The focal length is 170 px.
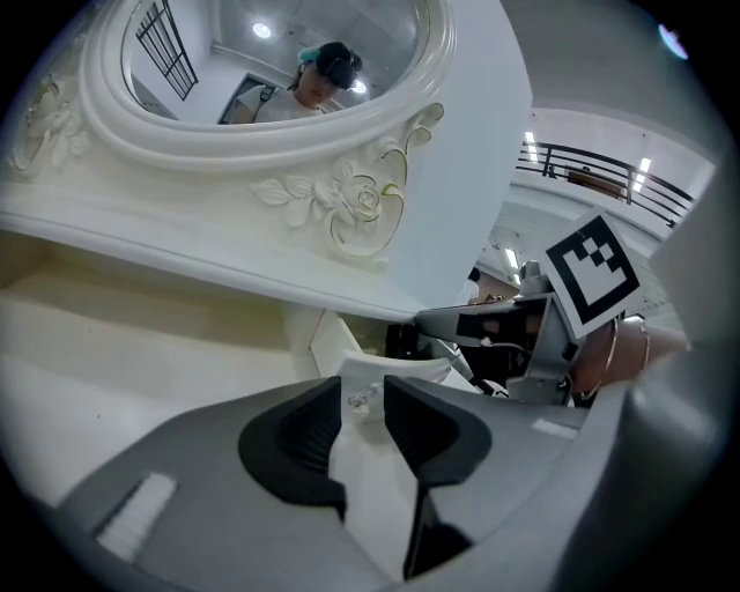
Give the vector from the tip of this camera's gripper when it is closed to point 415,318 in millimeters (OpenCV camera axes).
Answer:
(45, -26, 77)

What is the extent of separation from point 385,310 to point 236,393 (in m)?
0.148

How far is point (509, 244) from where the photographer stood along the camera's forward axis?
3.116 meters

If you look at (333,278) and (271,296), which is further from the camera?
(333,278)

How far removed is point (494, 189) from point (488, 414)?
72.1cm

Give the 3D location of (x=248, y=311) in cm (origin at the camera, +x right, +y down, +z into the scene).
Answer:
(-15.1, 2.3, 19.5)

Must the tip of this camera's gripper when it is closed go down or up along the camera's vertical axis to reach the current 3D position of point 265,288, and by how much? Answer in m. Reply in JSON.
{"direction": "up", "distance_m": 0.057}

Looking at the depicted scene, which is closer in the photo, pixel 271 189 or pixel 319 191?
pixel 271 189

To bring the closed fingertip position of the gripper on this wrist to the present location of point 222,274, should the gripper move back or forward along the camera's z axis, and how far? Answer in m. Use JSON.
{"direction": "back", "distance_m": 0.020}

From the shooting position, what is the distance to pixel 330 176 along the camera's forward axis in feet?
0.649

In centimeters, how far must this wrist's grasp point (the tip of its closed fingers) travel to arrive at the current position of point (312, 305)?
6.8

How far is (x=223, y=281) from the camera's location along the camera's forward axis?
9.1cm

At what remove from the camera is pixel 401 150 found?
0.214 metres

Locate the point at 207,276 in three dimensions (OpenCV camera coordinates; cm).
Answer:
(-9.7, -1.0, 8.4)

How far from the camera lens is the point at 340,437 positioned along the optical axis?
0.119 metres

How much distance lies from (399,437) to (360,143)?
0.972 ft

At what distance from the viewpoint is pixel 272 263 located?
13.6 centimetres

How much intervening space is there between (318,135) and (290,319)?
0.696 feet

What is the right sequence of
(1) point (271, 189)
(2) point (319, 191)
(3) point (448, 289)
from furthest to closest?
(3) point (448, 289) > (2) point (319, 191) > (1) point (271, 189)

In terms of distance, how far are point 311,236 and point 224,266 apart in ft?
0.482

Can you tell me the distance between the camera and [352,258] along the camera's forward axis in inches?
10.73

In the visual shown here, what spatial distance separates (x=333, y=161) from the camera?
18.8 cm

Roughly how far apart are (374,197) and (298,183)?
0.101 m

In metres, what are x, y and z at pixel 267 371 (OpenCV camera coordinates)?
(-0.093, 0.073, 0.143)

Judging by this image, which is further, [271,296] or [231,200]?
[231,200]

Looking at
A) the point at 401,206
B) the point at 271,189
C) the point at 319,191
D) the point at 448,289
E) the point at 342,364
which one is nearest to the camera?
the point at 342,364

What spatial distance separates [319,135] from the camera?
0.505ft
